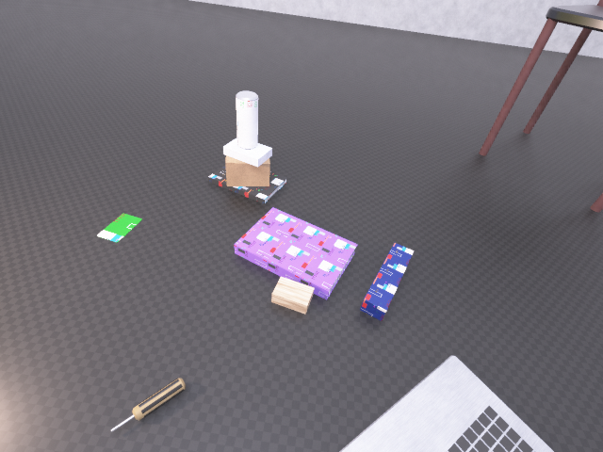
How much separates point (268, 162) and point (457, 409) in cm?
66.0

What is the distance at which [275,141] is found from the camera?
1136mm

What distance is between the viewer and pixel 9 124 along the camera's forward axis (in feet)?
3.42

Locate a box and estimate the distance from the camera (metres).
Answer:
[248, 155], 0.834 metres

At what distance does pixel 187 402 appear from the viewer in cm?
50.1

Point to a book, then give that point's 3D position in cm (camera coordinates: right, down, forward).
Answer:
[297, 250], at (-0.9, 5.5, 72.1)

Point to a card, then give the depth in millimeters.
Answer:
(120, 227), 759 millimeters

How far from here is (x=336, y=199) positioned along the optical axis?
36.43 inches

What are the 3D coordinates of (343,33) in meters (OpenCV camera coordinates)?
(0.317, -1.458, 2.498)

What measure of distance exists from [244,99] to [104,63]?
1.18 meters

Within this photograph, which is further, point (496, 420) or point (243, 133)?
point (243, 133)

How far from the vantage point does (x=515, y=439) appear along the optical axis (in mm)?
498

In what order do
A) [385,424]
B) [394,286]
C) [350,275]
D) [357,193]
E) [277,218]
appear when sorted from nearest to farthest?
[385,424], [394,286], [350,275], [277,218], [357,193]

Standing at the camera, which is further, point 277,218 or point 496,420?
point 277,218

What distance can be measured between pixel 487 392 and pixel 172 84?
151.7 centimetres

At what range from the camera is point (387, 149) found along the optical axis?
117.8cm

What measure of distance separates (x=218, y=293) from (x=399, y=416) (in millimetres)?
382

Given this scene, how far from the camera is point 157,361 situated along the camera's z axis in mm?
543

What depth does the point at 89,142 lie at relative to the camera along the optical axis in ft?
3.32

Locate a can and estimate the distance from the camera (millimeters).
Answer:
[247,120], 797 millimeters

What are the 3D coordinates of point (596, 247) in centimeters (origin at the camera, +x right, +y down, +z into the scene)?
(79.0, 5.7, 88.3)
